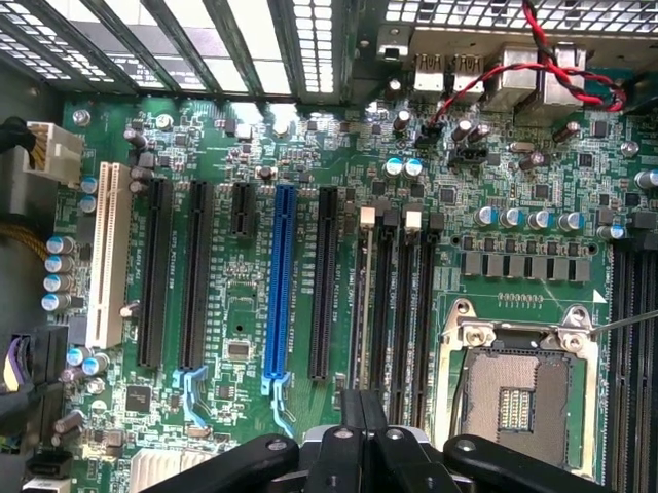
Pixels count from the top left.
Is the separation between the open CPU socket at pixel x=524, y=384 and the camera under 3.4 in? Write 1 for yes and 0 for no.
0

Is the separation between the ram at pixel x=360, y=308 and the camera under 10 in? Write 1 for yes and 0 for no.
1

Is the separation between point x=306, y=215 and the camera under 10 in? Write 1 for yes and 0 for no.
1

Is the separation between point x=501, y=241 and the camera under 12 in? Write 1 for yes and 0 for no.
1

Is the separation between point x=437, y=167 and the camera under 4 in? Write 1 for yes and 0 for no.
0

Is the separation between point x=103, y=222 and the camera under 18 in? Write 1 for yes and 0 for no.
1

